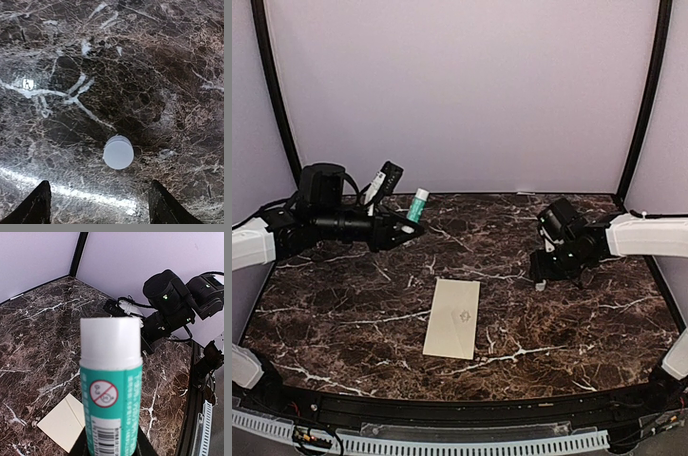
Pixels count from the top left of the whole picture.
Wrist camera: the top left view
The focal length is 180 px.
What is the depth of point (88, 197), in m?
0.154
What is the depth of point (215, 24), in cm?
14.7
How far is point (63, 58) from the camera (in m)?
0.162
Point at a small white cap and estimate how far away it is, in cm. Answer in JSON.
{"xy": [118, 152], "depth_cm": 13.1}
